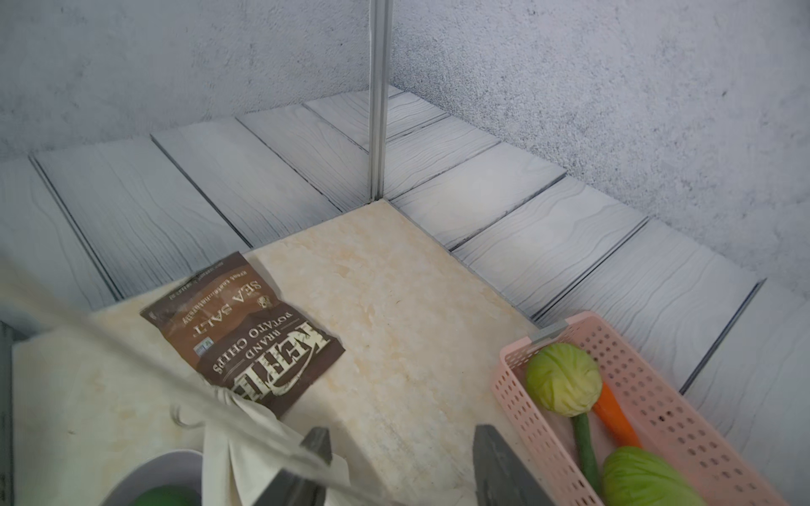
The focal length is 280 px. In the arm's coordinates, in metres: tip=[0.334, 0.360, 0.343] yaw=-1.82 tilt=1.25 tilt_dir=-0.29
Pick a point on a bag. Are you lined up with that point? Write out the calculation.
Bag: pixel (246, 340)
Where the gripper would land if lowered straight down: below the image
Offset right in the image: about -0.197 m
Offset up in the image: about 0.189 m
Image right, in the arm's axes = (cos(yaw), sin(yaw)) = (cos(-1.82), sin(-1.82)) = (-0.247, -0.969)
Image up, in the arm's axes = (-sin(yaw), cos(yaw)) = (0.969, -0.247)
Move = offset right * image right + offset up * image up = -0.197 * (-0.247, -0.969) + 0.189 * (0.969, -0.247) = (0.232, 0.144) m
Goal = tip + move = (0.334, 0.360) + (0.232, 0.144) = (0.566, 0.504) m
Length of the move = sqrt(0.232^2 + 0.144^2) = 0.273 m
Lined up (within 0.02 m)? 0.273 >= 0.02, so no
